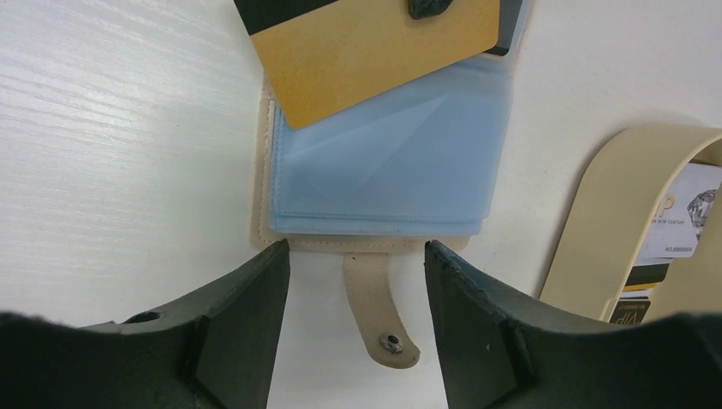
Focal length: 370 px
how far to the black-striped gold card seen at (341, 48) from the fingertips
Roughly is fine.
Approx. 7 centimetres.
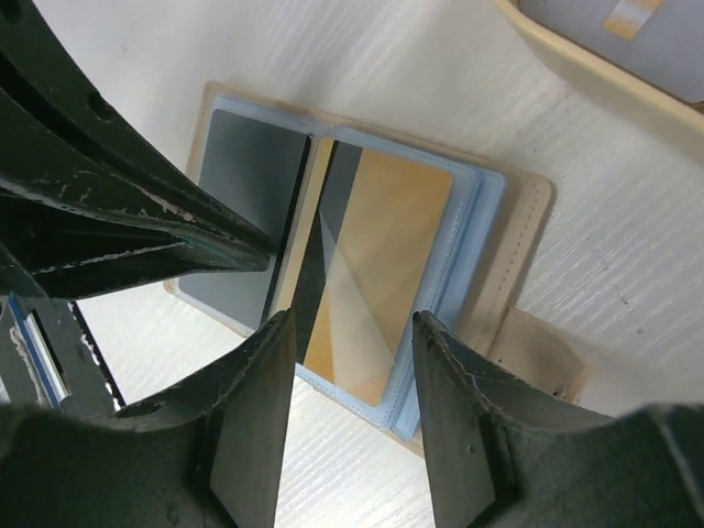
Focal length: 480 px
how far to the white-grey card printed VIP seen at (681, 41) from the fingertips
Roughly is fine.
Approx. 11 centimetres.
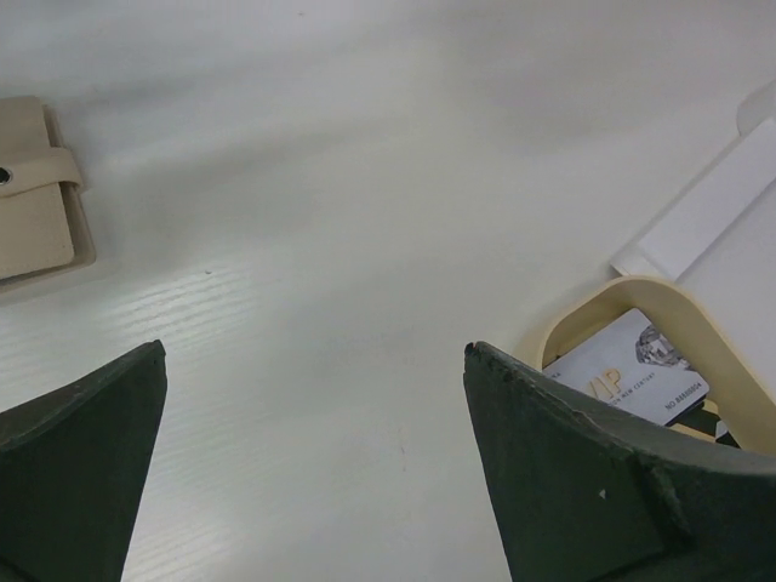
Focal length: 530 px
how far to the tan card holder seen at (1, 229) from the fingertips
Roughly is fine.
Approx. 20 centimetres.
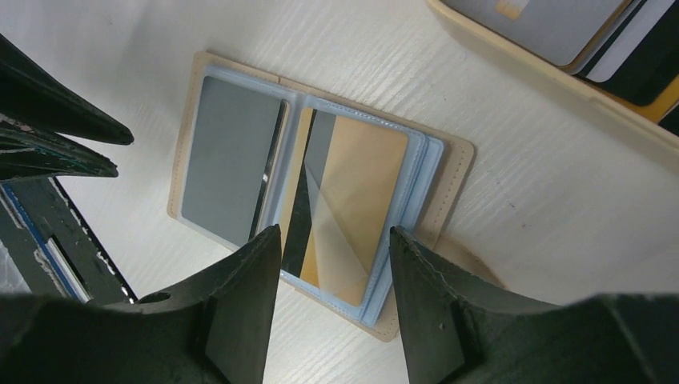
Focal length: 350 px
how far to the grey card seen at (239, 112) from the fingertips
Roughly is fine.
Approx. 9 centimetres.
